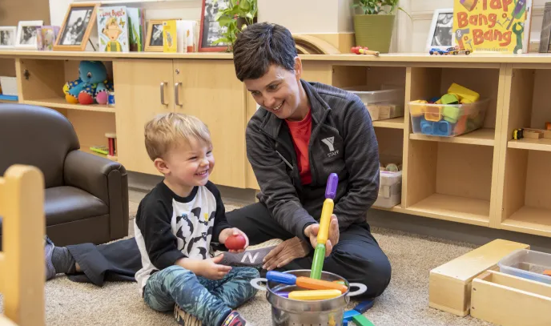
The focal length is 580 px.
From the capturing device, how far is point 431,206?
2418 mm

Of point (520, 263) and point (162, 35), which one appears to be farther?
point (162, 35)

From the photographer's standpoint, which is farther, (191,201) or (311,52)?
(311,52)

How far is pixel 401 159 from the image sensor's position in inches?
105

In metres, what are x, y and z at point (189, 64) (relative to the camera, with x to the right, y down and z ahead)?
(-0.43, -0.49, 2.91)

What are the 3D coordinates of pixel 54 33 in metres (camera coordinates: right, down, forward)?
(-1.44, -0.84, 3.77)

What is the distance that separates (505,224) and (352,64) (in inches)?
34.5

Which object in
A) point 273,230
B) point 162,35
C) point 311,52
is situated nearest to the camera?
point 273,230

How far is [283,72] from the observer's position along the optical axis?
1.68 m

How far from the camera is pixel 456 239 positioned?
2.41 m

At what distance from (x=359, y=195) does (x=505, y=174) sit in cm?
67

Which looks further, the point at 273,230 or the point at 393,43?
the point at 393,43

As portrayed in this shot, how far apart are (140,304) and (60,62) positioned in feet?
8.60

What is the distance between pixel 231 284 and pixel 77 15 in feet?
8.58

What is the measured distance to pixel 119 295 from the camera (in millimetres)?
1848

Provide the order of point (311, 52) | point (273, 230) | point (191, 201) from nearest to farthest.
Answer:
point (191, 201), point (273, 230), point (311, 52)

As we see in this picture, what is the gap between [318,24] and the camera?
2.59m

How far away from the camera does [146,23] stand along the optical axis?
353cm

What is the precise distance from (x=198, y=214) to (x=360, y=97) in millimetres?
1061

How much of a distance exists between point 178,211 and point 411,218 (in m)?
1.26

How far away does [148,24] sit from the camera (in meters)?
3.43

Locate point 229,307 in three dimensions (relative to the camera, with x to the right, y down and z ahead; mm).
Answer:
(-131, 410, 1643)

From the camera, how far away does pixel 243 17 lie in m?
2.83
